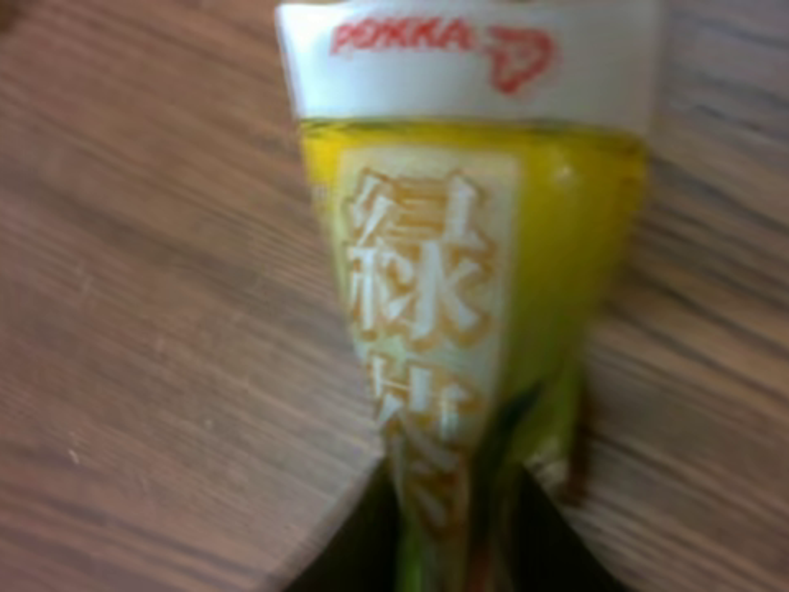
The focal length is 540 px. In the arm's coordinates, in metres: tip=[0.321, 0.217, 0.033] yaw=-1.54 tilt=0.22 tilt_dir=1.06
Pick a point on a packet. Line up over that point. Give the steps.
Packet: at (470, 101)
Going straight down, the gripper lands at: (452, 489)
Gap right in the image ≈ 0.000 m
Gap up in the image ≈ 0.065 m
Image right, in the arm's axes = (cos(yaw), sin(yaw)) = (cos(-1.54), sin(-1.54)) = (0.031, -1.000)
Image up, in the arm's axes = (-sin(yaw), cos(yaw)) = (1.000, 0.031)
Move = gap right * image right + gap up * image up = 0.000 * (0.031, -1.000) + 0.065 * (1.000, 0.031) = (0.065, 0.002) m
Goal = tip + move = (0.321, 0.217) + (0.065, 0.002) = (0.386, 0.219) m
Length of the move = sqrt(0.065^2 + 0.002^2) = 0.065 m
Lined up before the move (within 0.02 m)? 0.065 >= 0.02, so no
